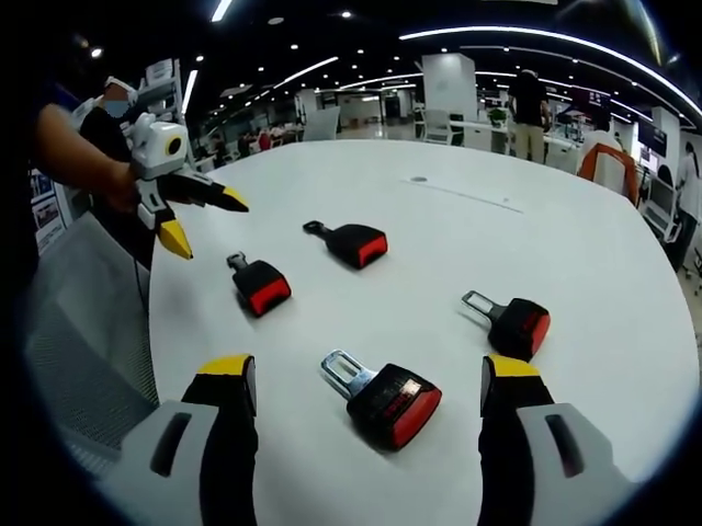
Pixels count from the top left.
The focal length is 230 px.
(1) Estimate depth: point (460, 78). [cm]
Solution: 367.7
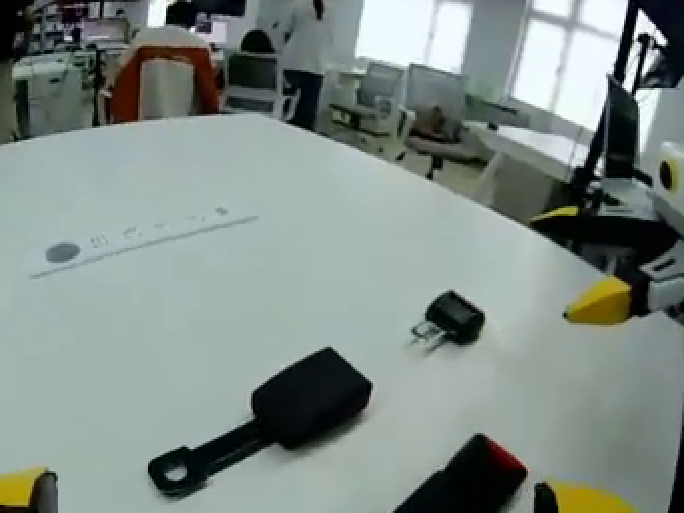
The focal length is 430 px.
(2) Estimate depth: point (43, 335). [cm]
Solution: 28.7
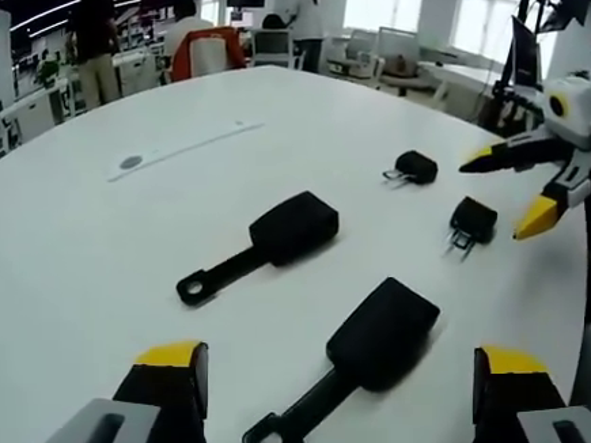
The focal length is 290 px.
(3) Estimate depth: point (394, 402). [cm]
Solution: 15.3
